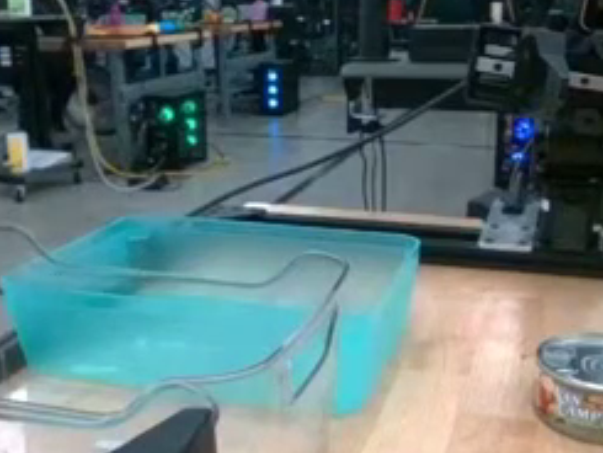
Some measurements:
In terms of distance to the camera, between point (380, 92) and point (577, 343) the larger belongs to point (380, 92).
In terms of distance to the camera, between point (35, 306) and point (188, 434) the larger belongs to point (35, 306).
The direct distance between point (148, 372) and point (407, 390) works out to 171 millimetres.
